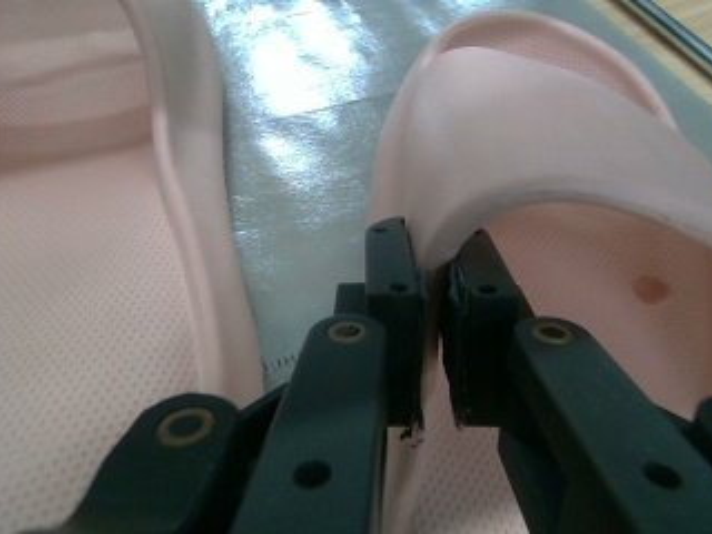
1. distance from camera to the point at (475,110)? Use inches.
4.7 in.
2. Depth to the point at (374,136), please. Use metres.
0.208 m.
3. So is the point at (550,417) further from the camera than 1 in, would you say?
Yes.
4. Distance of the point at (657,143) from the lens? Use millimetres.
101 mm.
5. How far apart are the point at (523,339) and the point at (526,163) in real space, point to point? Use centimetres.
3.8 cm.
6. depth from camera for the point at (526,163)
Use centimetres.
9.3 cm.
